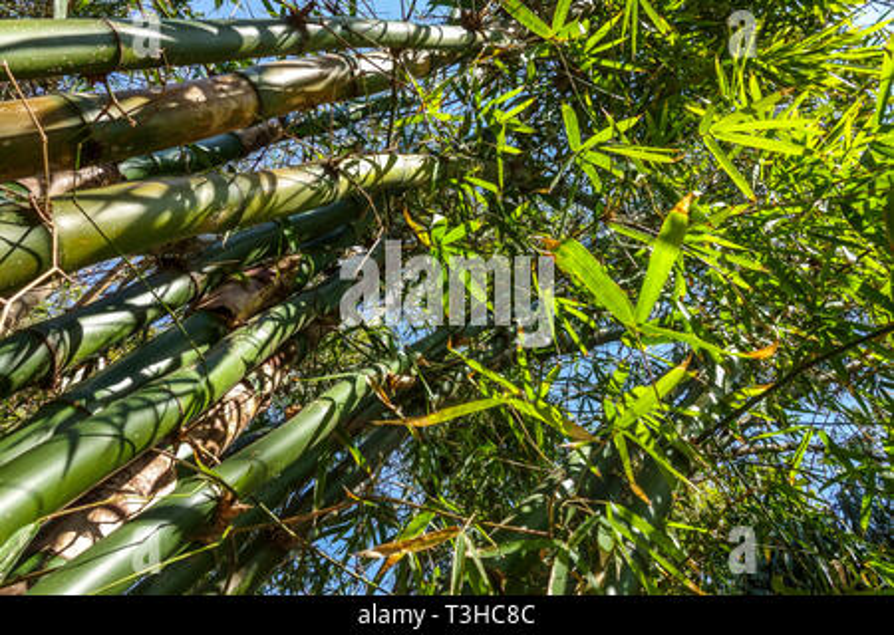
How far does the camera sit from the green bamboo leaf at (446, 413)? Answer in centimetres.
104.4 cm.
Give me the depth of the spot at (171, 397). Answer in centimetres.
103.4 cm.
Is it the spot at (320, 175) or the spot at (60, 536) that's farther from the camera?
The spot at (320, 175).
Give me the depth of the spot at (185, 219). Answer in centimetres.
96.3 cm.
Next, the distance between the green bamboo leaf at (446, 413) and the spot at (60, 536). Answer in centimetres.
56.5 cm.
